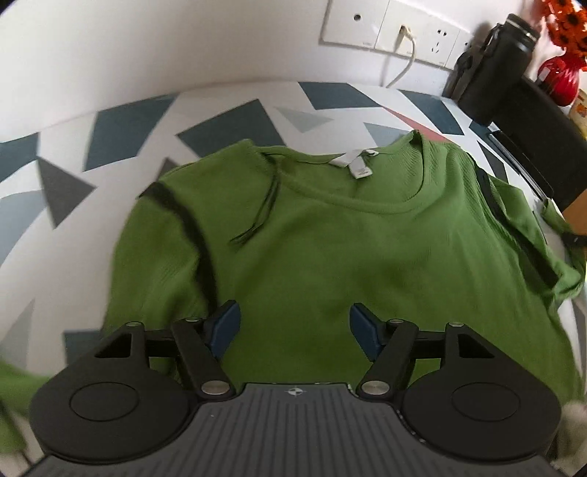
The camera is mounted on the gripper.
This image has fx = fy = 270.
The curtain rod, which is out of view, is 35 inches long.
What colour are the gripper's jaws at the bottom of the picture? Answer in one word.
Black
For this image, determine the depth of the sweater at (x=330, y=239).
199 mm
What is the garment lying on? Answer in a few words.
A surface with a geometric pattern
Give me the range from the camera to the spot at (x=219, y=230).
186 mm
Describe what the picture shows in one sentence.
A green long-sleeved garment with dark stripes on its sleeves is spread out on a surface with a geometric pattern, with a gripper's two jaws in front of it and sockets on the wall behind.
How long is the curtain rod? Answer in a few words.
35 inches
